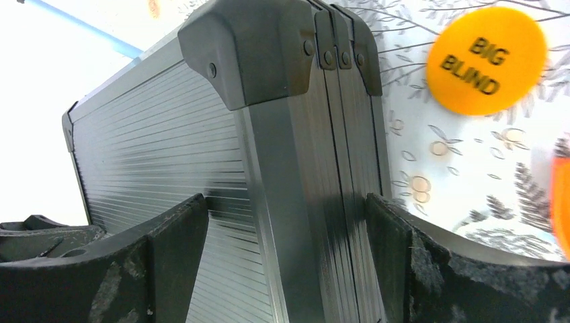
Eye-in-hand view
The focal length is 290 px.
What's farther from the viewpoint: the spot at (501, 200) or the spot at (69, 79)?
The spot at (69, 79)
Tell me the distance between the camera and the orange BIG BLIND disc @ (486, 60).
0.136m
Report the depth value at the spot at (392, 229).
0.109m
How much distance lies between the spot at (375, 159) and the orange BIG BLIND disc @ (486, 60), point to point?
0.069m
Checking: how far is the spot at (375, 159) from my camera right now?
0.160m
